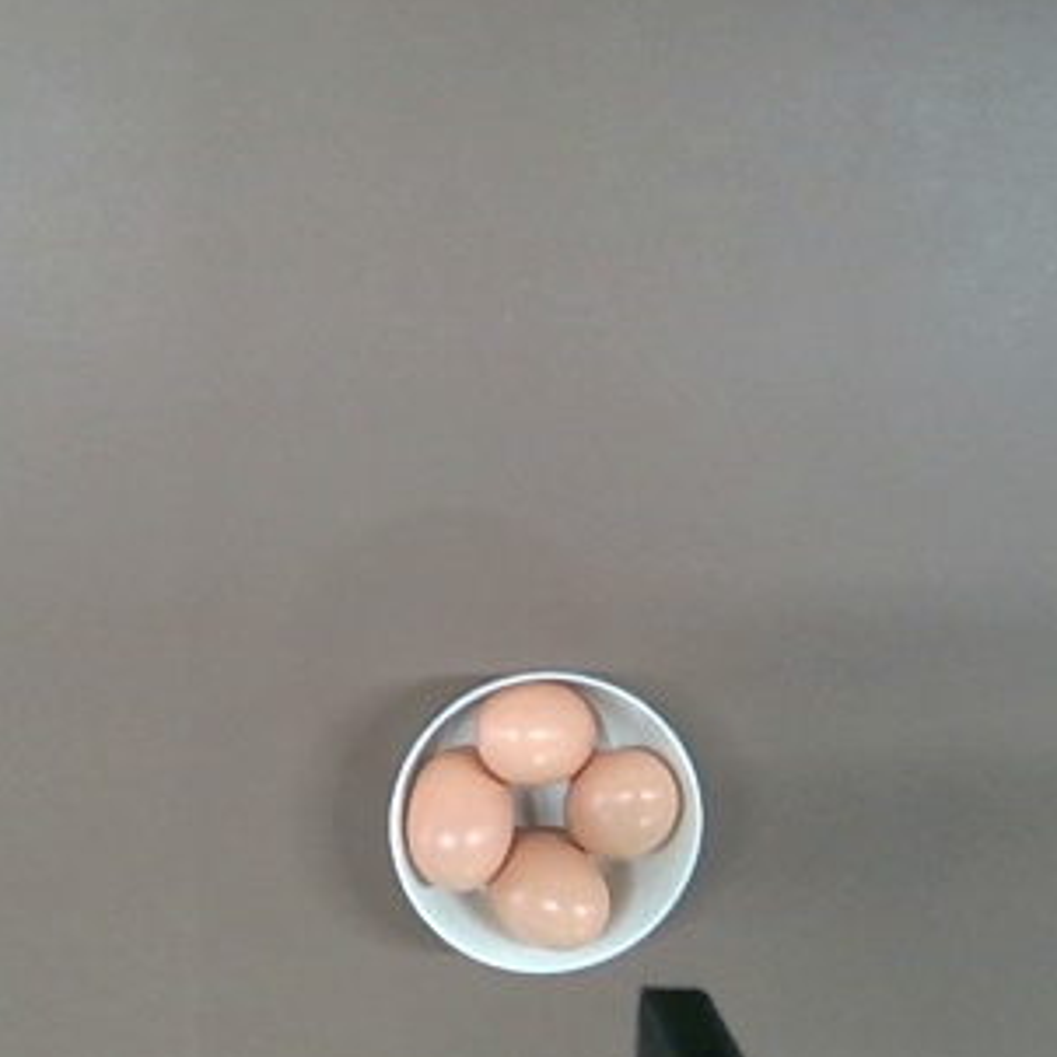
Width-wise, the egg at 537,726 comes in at 4.4 cm.
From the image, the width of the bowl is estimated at 12.0 cm.
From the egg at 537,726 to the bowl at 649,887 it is 8.3 cm.
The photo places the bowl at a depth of 52.5 cm.
